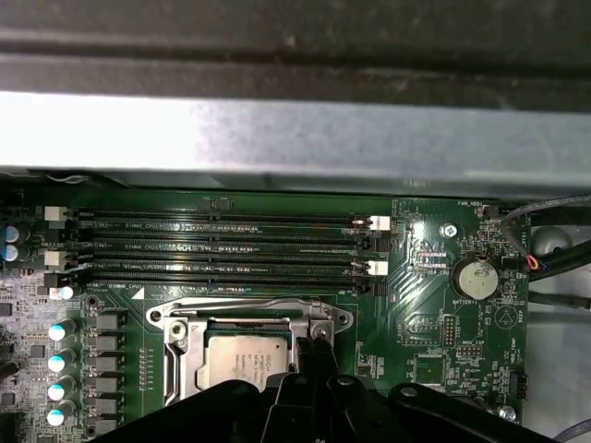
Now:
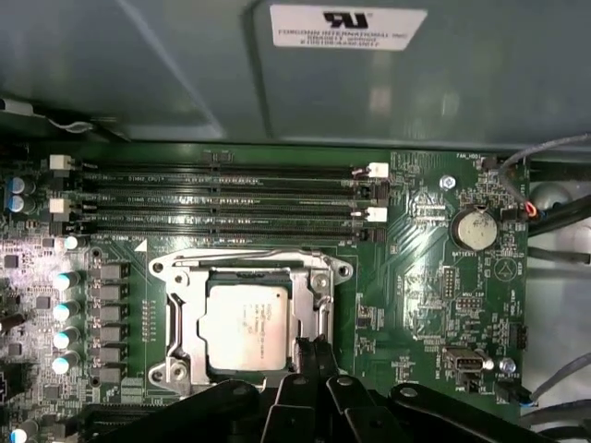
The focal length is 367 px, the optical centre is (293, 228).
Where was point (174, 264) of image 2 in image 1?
[171, 313]
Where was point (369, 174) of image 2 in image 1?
[370, 226]
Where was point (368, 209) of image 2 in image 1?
[370, 262]
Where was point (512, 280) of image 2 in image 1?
[513, 327]
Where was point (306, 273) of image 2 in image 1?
[305, 323]
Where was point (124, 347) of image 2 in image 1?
[120, 396]
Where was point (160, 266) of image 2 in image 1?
[157, 314]
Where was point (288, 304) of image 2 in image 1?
[288, 354]
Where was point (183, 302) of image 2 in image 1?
[181, 352]
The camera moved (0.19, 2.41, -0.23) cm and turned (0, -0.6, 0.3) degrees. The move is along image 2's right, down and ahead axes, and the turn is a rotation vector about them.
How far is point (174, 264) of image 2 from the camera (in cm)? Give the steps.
Same point in image 1: (171, 313)
Lens distortion: small
Without the rotation = (171, 313) rotated by (0, 0.6, -0.3) degrees = (176, 313)
Parallax in y = 313 - 264 = 49 px
Pixels from centre = 313 - 228 = 85 px
Depth = (focal length * move down - pixels from centre * move ahead) / parallax = (367 * 2.41 - 85 * (-0.23)) / 49 = (884.47 - (-19.55)) / 49 = 904.02 / 49 = 18.4 cm
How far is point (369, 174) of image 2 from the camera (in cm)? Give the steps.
Same point in image 1: (370, 226)
Lens distortion: small
Without the rotation = (370, 226) rotated by (0, 0.6, -0.3) degrees = (374, 226)
Parallax in y = 226 - 174 = 52 px
Pixels from centre = 226 - 228 = -2 px
Depth = (focal length * move down - pixels from centre * move ahead) / parallax = (367 * 2.41 - (-2) * (-0.23)) / 52 = (884.47 - 0.46) / 52 = 884.01 / 52 = 17.0 cm
